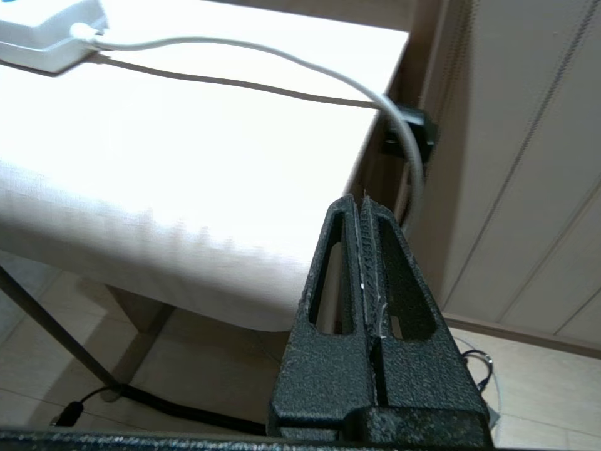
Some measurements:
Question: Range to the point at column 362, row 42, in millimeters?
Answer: 267 mm

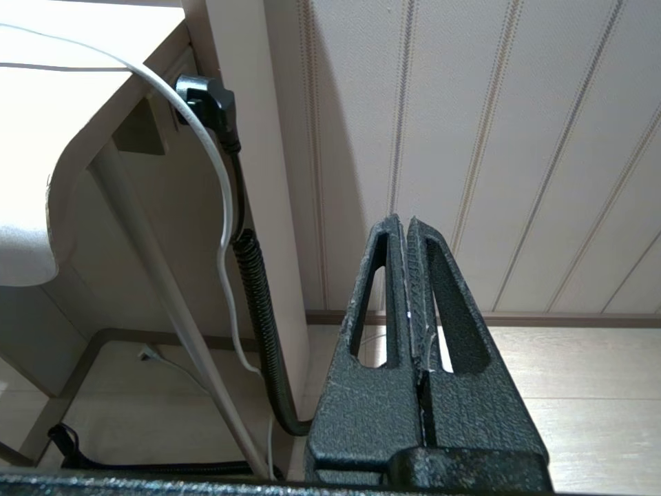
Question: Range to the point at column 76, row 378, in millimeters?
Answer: 975 mm

